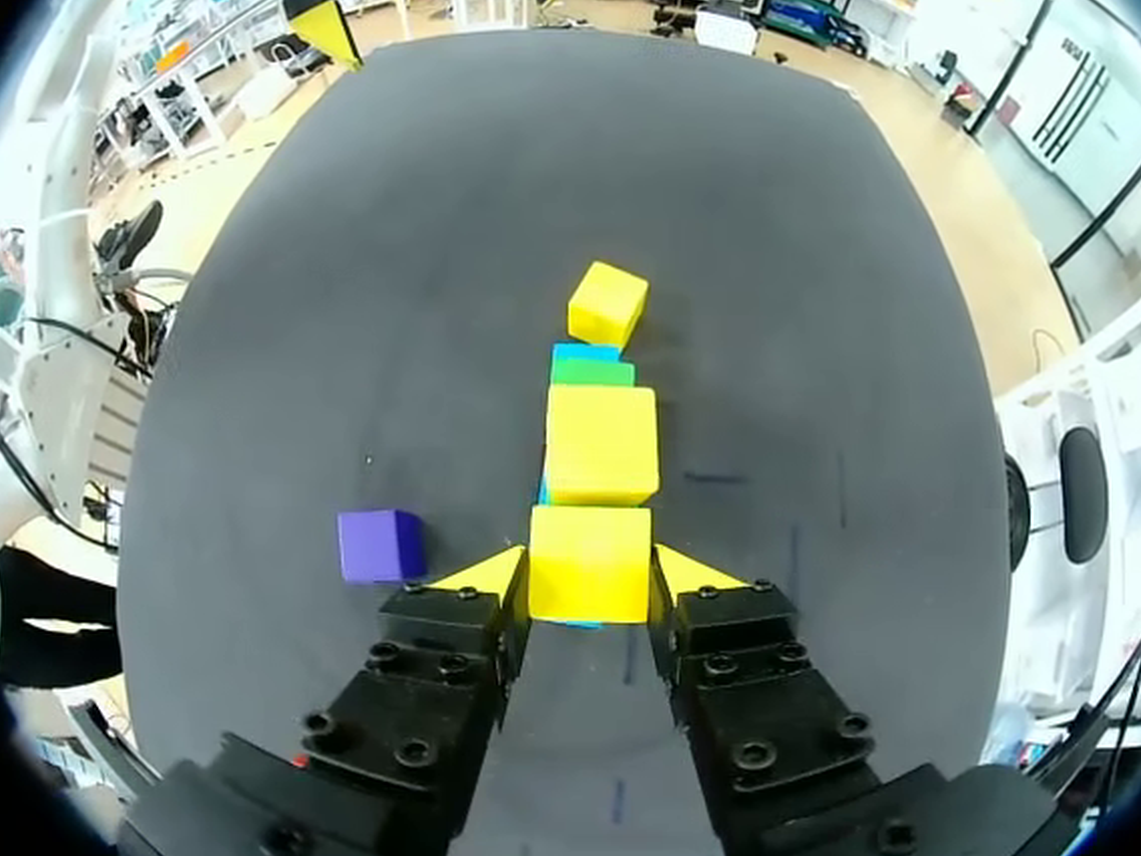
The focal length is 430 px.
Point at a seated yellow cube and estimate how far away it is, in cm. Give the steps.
Location: (601, 426)
Edges: (547, 446), (655, 446)
Size in the image = 655 - 547 = 108 px
Real size ≈ 2.9 cm
Distance from the camera = focal length * real size / size in the image = 430 * 2.9 / 108 = 11.5 cm
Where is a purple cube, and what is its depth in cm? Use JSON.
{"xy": [382, 551], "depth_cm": 14.9}
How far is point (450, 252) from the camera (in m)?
0.241
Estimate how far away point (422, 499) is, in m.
0.188
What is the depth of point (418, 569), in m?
0.168
